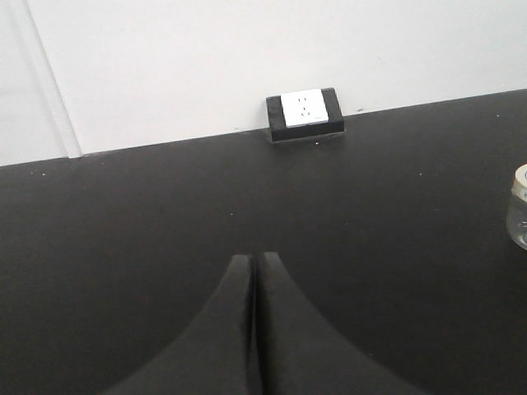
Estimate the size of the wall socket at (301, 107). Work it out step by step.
Real size ≈ 8.7 cm
Edge pixels: (283, 111), (325, 104)
Apparent size = √((325 − 283)² + (111 − 104)²) = 43 px
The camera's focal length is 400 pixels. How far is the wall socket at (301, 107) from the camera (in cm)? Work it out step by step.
Distance = focal length × real size ÷ apparent size = 400 × 8.7 ÷ 43 = 80.9 cm
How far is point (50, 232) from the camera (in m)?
0.618
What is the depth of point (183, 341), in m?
0.074
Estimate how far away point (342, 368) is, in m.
0.064
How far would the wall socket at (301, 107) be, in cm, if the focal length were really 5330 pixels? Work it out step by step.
Distance = focal length × real size ÷ apparent size = 5330 × 8.7 ÷ 43 = 1078.4 cm
